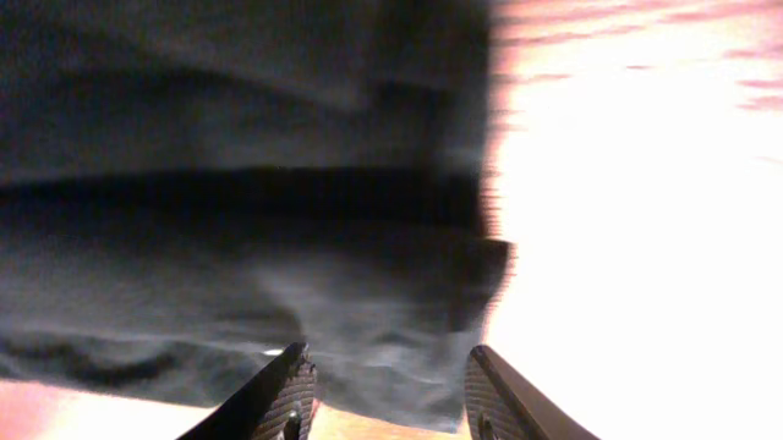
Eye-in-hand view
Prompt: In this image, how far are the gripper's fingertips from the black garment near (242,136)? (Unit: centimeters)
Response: The Euclidean distance from the gripper fingertips to the black garment near (242,136) is 6.1 centimeters.

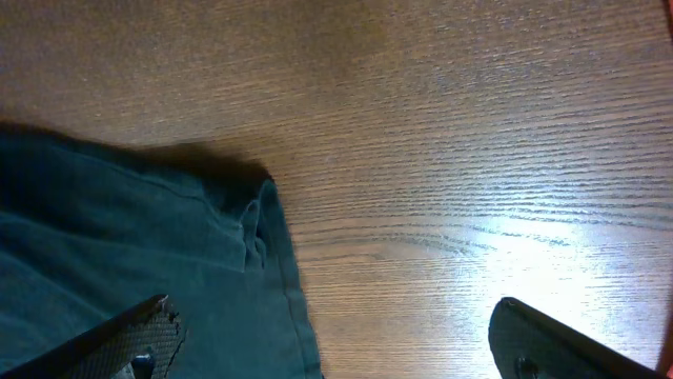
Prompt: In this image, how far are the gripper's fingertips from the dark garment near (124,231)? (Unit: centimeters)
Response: The Euclidean distance from the gripper fingertips to the dark garment near (124,231) is 17.4 centimeters.

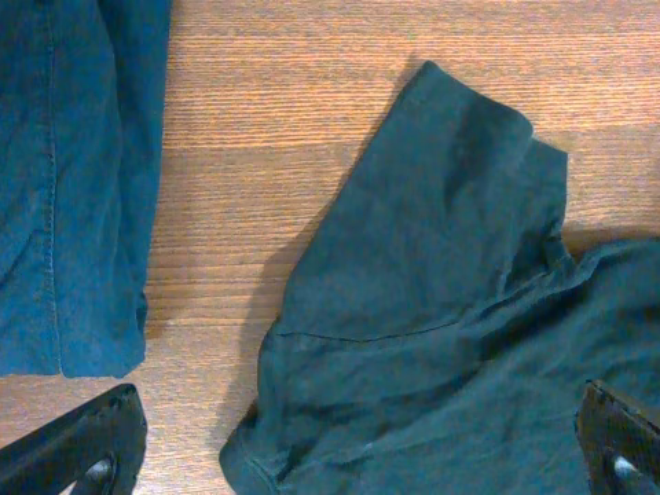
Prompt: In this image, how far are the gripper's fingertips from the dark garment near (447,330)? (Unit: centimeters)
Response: The Euclidean distance from the gripper fingertips to the dark garment near (447,330) is 18.1 centimeters.

